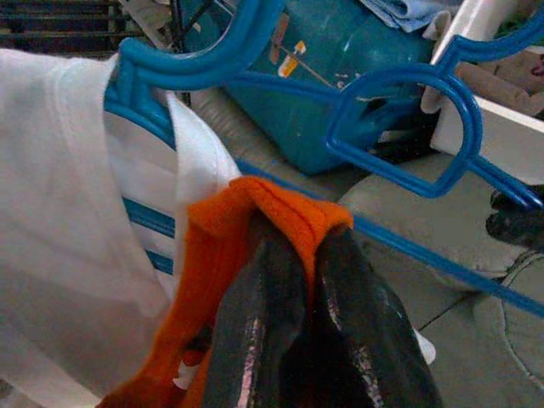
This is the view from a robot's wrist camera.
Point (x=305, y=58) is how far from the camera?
about 51.5 cm
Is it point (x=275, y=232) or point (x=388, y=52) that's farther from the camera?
point (x=388, y=52)
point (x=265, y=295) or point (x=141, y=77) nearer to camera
point (x=265, y=295)
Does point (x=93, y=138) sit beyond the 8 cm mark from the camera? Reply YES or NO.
YES
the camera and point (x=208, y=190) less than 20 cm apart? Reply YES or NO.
YES
